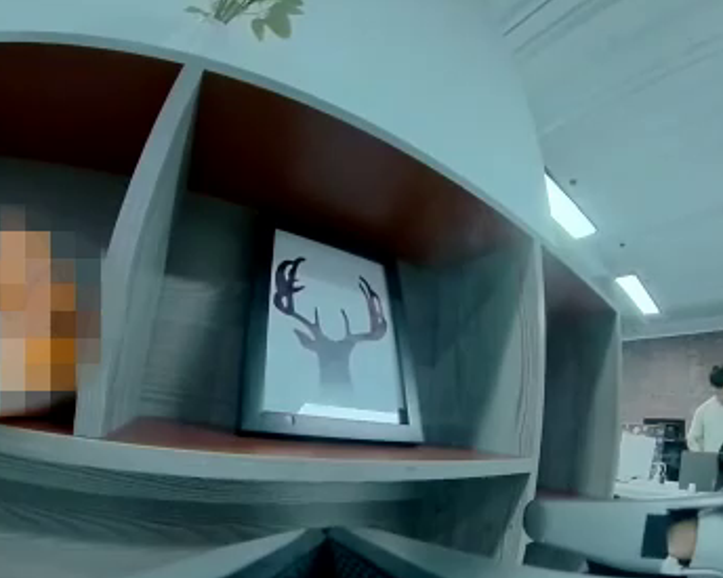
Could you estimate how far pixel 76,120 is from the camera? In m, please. It's roughly 0.17 m from the lens.
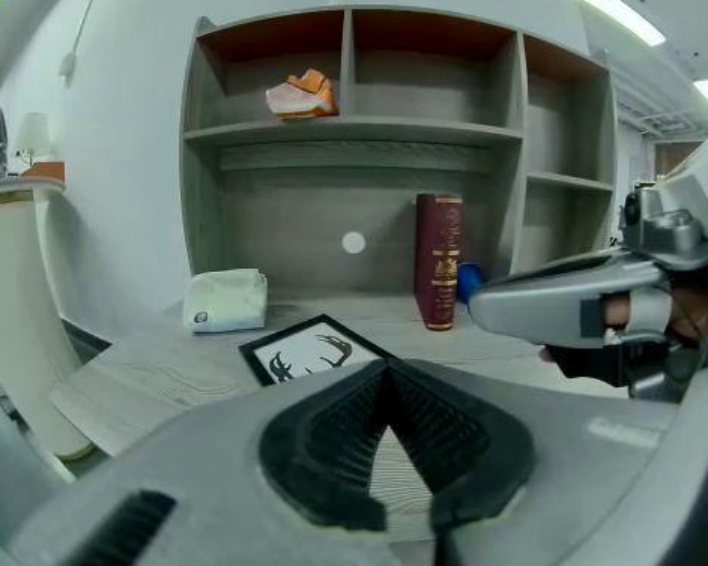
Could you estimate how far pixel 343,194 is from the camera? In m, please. It's roughly 0.46 m from the lens.
